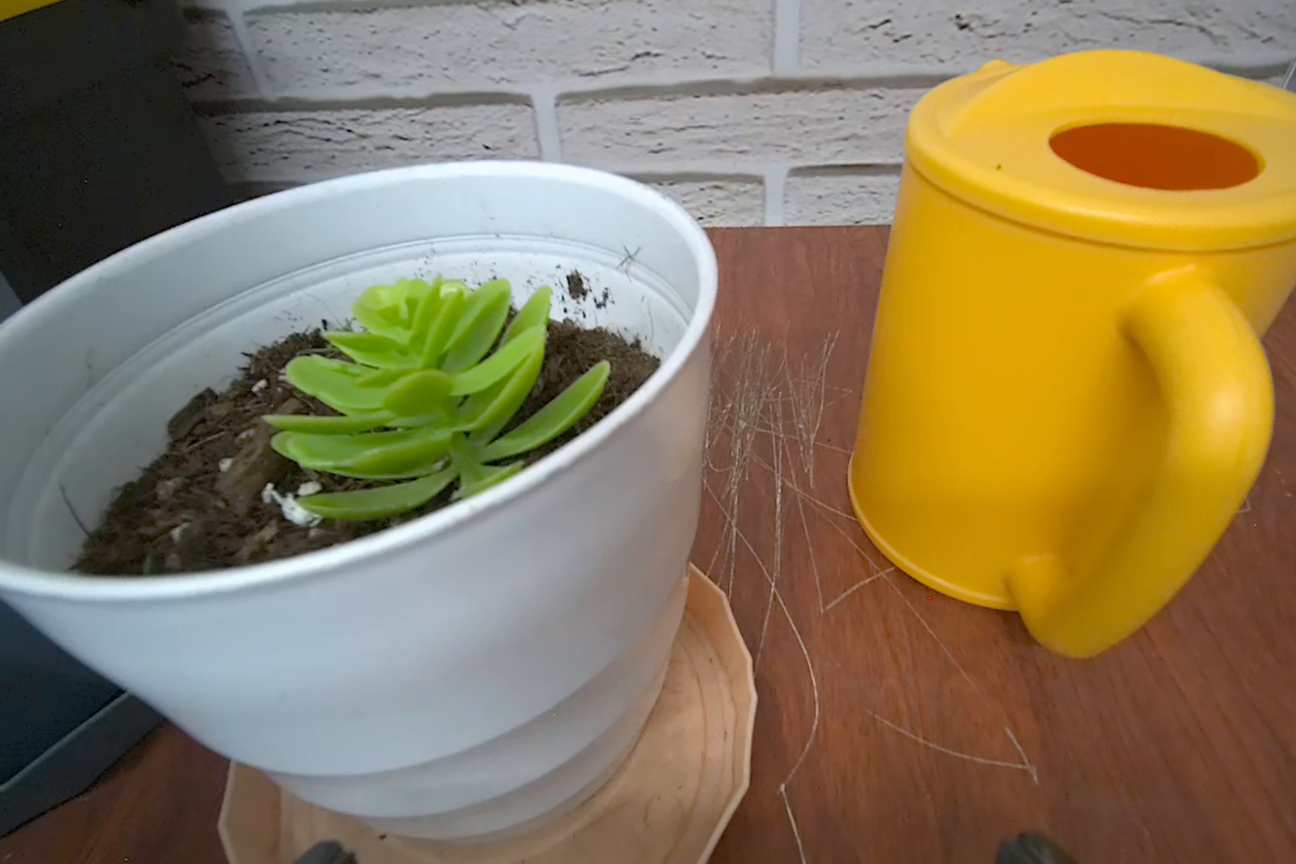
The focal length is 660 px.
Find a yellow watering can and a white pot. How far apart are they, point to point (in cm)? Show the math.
Yellow watering can: at (1127, 193), depth ≈ 13.2 cm
White pot: at (430, 669), depth ≈ 8.8 cm
Gap in the image plane ≈ 14.7 cm
Depth gap = 13.2 - 8.8 = 4.4 cm
Distance = √(gap in the image plane² + depth gap²) = √(14.7² + 4.4²) = 15.3 cm
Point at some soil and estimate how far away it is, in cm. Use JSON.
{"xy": [189, 519], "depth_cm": 11.7}
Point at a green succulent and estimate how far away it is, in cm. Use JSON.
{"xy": [430, 384], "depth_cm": 11.5}
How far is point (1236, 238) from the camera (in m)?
0.13
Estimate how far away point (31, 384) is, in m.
0.11
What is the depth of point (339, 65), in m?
0.40
